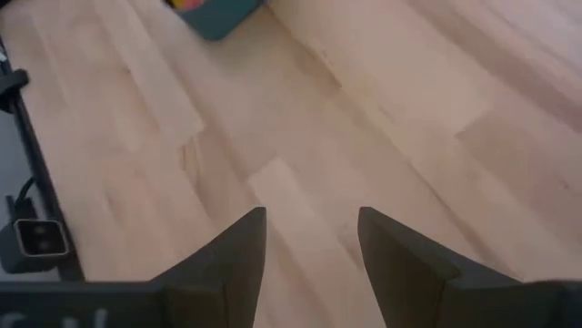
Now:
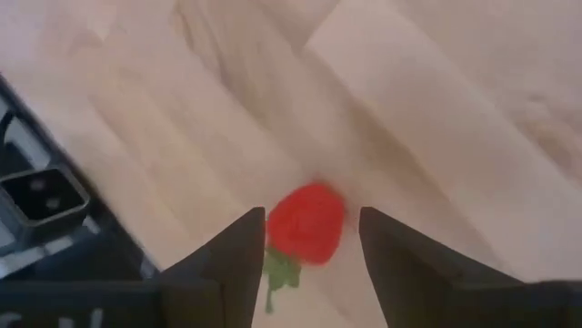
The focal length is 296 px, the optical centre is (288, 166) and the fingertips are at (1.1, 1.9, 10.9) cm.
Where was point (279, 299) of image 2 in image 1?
out of view
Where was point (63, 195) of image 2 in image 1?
[51, 242]
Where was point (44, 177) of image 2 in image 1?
[45, 226]
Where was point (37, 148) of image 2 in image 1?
[43, 207]
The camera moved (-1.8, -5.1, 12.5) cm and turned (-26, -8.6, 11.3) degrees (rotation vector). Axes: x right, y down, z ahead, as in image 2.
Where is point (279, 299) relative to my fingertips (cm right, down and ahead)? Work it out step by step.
Match in image 1: out of view, so can't triangulate
Estimated depth ≈ 20.1 cm
Right of the camera = (x − centre x) × depth ÷ focal length = (279 − 288) × 20.1 ÷ 296 = -0.6 cm
Down from the camera = (y − centre y) × depth ÷ focal length = (299 − 166) × 20.1 ÷ 296 = 9.0 cm
Offset = (right, down, depth) − fingertips = (-0.6, 9.0, 20.1) − (1.1, 1.9, 10.9) = (-1.7, 7.1, 9.2) cm
Between the fingers? no
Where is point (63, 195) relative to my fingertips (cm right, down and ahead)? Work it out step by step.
Match in image 1: (51, 242)
Lens distortion: small
With the camera's turn undone = (51, 242) rotated by (26, 8.6, -11.3) degrees = (128, 141)
Disparity in x = 128 − 63 = 65 px
Pixels from centre = 128 − 288 = -160 px
Depth = (focal length × move right − pixels from centre × move ahead) ÷ disparity = (296 × (-1.8) − (-160) × 12.5) ÷ 65 = (-532.8 − (-2000)) ÷ 65 = 1467.2 ÷ 65 = 22.6 cm
Right of the camera ≈ -17.4 cm
Down from the camera ≈ 2.3 cm
Offset = (right, down, depth) − fingertips = (-17.4, 2.3, 22.6) − (1.1, 1.9, 10.9) = (-18.5, 0.4, 11.7) cm
Between the fingers? no
